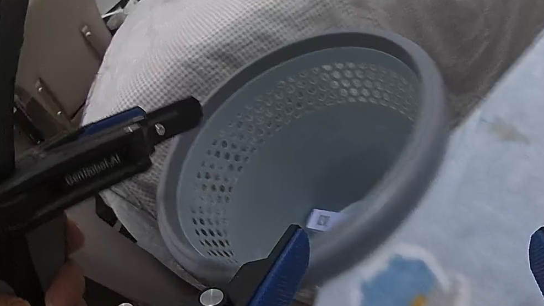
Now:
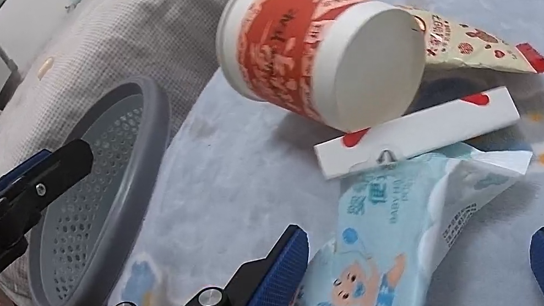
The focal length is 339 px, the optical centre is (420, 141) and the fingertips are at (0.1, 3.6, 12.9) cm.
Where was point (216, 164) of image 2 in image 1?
[538, 182]
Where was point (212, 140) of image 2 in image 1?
[529, 153]
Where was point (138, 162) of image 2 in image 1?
[427, 142]
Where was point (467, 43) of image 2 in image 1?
out of view
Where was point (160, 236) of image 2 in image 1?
[453, 237]
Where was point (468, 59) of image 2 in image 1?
out of view
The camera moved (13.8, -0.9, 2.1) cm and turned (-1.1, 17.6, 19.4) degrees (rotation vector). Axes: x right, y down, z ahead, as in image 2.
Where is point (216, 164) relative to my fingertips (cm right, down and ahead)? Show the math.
Match in image 1: (538, 182)
Lens distortion: too large to triangulate
Depth ≈ 17.9 cm
Right of the camera ≈ -12.4 cm
Down from the camera ≈ 1.4 cm
From the fingertips = (right, down, depth) − fingertips = (-12.4, 1.4, 17.9) − (0.1, 3.6, 12.9) = (-12.5, -2.2, 5.0) cm
Would closing now pinch that exact spot? no
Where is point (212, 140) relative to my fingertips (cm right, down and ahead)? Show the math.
Match in image 1: (529, 153)
Lens distortion: too large to triangulate
Depth ≈ 19.2 cm
Right of the camera ≈ -13.6 cm
Down from the camera ≈ -0.1 cm
From the fingertips = (right, down, depth) − fingertips = (-13.6, -0.1, 19.2) − (0.1, 3.6, 12.9) = (-13.7, -3.7, 6.3) cm
Would closing now pinch that exact spot? no
